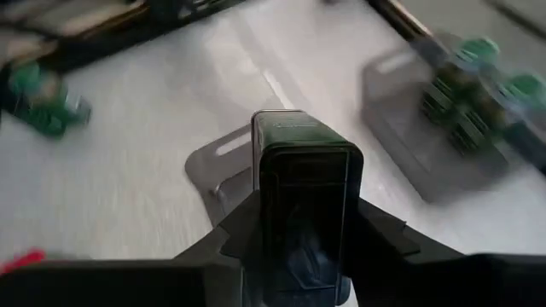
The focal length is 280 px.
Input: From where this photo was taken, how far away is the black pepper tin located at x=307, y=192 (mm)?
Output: 81 millimetres
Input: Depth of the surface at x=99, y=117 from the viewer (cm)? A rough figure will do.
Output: 49 centimetres
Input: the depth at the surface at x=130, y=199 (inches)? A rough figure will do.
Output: 16 inches
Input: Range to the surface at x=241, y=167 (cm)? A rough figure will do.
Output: 39 centimetres
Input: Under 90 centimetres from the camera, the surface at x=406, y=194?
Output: yes
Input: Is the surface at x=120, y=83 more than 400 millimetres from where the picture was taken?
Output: yes
